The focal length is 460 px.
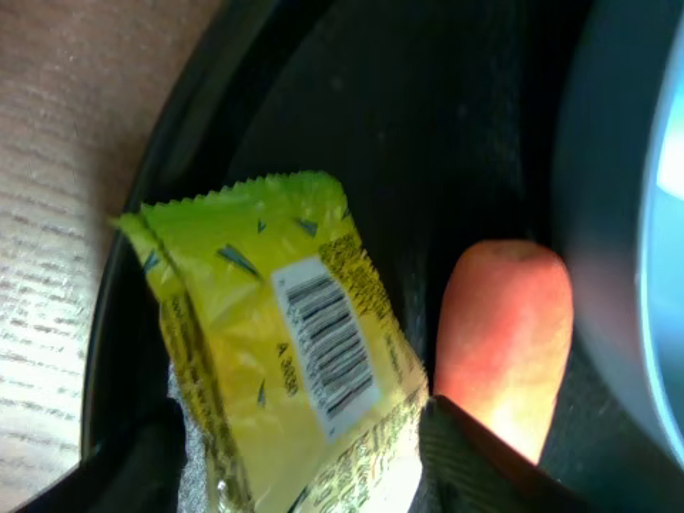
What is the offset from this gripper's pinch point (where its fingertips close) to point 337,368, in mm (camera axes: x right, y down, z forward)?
(8, -13, -8)

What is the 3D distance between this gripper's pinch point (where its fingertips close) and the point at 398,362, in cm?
2.4

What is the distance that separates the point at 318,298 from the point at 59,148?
65 millimetres

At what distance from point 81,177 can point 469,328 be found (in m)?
0.094

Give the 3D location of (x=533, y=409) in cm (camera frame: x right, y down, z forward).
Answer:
(4.5, 3.6, 11.2)

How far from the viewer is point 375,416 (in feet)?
0.308

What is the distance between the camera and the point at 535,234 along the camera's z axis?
0.450 feet

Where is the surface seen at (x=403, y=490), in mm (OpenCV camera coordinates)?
(14, 56, 110)

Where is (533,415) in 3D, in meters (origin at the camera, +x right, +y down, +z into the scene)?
(0.045, 0.038, 0.113)

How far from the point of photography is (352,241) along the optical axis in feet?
0.345

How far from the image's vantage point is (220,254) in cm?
7.4

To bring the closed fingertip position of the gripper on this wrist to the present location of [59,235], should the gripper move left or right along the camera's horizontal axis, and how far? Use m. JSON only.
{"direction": "left", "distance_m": 0.055}

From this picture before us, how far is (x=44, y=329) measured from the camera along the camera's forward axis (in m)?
0.102

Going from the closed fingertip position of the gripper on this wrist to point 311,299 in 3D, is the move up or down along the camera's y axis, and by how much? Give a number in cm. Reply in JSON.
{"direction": "up", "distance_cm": 2.6}

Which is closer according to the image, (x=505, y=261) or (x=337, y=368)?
(x=337, y=368)

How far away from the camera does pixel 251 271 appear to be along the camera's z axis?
77 millimetres

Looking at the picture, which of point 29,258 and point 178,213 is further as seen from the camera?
point 29,258

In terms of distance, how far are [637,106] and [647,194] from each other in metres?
0.016

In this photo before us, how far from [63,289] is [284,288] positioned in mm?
58

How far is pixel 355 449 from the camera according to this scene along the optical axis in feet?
0.294

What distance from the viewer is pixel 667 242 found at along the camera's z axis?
156 millimetres

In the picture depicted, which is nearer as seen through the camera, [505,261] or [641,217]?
[641,217]

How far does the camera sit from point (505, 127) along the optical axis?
0.416 feet

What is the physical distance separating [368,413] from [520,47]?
0.099m

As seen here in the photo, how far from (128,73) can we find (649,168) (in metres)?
0.102
